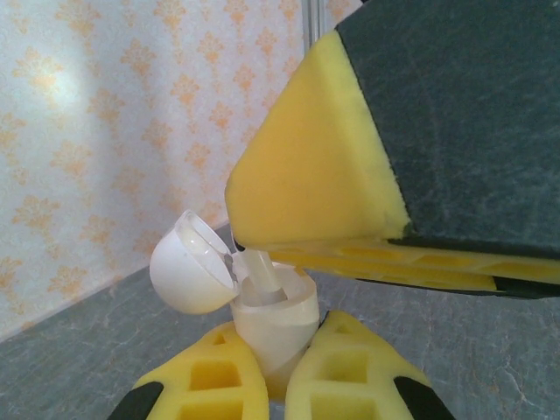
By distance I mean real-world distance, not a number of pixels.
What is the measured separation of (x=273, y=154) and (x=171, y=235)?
0.030 meters

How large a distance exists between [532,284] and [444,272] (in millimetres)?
21

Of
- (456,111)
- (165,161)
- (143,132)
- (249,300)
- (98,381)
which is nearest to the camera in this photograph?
(456,111)

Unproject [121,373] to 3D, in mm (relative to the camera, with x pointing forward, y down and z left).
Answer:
(431, 205, 195)

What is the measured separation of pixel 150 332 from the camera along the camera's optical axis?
487 mm

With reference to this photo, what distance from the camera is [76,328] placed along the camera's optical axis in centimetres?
50.5

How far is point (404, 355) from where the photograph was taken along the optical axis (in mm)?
416

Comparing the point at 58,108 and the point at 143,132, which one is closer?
the point at 58,108

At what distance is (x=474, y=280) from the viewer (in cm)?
8.4

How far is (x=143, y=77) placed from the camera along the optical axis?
1.839 ft

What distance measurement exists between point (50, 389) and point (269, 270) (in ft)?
1.576

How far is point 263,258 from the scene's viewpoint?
0.081 metres

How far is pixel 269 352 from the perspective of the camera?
0.076 m

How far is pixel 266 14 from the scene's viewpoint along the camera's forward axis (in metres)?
0.699

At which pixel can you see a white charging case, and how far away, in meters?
(278, 318), 0.074 meters

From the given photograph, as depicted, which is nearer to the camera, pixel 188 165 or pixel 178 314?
pixel 178 314

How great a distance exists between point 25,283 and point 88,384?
20.2 centimetres

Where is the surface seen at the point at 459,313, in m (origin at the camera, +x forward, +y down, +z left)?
(0.468, 0.141, -0.252)
